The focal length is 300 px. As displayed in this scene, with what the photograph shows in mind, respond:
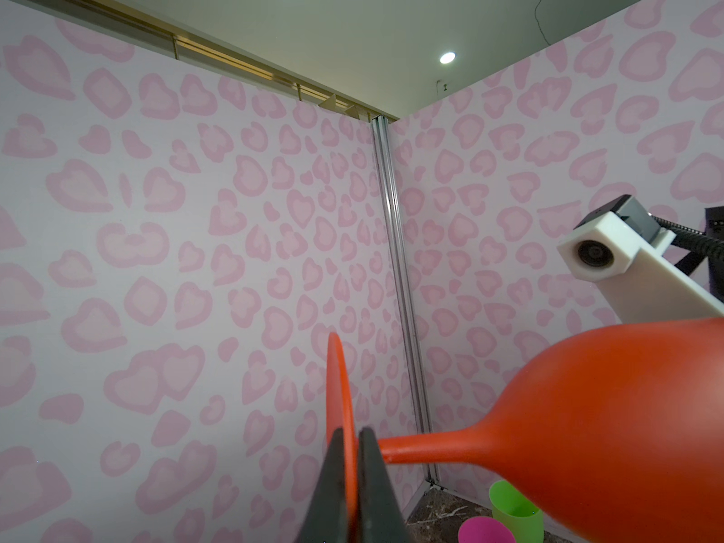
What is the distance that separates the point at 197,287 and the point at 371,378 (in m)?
0.448

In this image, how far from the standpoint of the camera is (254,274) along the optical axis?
532 millimetres

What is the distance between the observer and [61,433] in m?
0.323

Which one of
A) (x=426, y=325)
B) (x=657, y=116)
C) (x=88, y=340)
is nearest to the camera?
(x=88, y=340)

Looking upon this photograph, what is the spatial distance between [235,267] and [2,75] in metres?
0.326

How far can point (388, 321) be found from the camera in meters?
0.815

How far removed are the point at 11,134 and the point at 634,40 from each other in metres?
0.923

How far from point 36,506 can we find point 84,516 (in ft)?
0.156

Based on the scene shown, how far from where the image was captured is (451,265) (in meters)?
0.788

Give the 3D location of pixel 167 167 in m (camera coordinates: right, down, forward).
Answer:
(-0.290, -0.144, 0.440)

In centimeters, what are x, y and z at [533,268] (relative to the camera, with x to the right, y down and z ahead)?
(37.6, -0.7, 68.4)

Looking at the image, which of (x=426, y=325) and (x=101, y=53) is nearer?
(x=101, y=53)

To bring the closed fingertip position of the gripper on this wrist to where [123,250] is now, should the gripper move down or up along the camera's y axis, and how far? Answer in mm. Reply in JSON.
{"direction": "up", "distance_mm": 77}

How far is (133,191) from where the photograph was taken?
40.4 centimetres

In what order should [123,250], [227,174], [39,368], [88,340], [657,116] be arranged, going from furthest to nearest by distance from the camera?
[657,116]
[227,174]
[123,250]
[88,340]
[39,368]

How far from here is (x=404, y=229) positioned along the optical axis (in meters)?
0.852

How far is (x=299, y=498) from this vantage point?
54.8 centimetres

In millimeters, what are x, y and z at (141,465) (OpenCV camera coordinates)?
(-282, 231, 376)

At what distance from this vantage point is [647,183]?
22.20 inches

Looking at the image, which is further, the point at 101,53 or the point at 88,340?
the point at 101,53

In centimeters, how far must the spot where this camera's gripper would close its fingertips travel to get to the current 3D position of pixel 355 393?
63.2

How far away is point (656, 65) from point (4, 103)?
3.063 ft

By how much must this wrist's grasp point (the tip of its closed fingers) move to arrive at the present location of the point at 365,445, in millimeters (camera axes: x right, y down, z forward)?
(5, -6, -10)

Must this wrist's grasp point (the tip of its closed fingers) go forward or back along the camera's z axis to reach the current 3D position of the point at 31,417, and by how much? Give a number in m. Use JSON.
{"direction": "forward", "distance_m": 0.214}

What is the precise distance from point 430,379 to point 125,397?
0.709 m

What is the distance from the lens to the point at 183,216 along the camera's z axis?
45.0 cm

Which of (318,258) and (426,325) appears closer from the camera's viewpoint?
(318,258)
